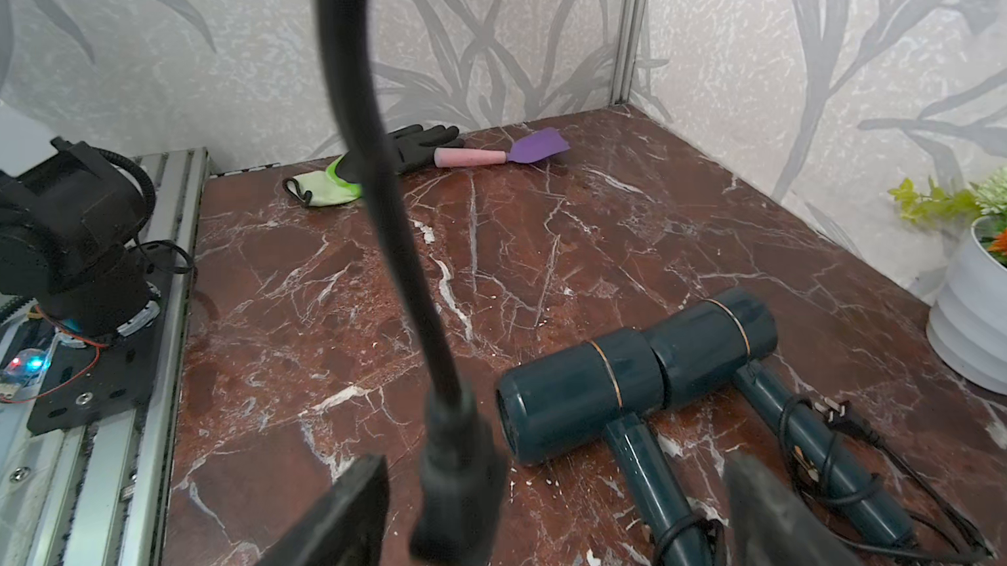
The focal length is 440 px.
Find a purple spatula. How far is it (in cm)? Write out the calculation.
Location: (542, 143)
Edge pixels: (435, 164), (565, 140)
Apparent span = √((565 - 435)² + (164 - 140)²) = 132 px
True span ≈ 19.8 cm
Distance from the camera = focal length × true span / apparent span = 440 × 19.8 / 132 = 66.0 cm
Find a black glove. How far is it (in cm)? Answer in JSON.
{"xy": [415, 141], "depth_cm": 64.6}
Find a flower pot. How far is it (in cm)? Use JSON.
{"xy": [1006, 332], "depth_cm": 37.3}
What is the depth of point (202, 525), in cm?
29.0
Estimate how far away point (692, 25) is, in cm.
74.3
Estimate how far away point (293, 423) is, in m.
0.34
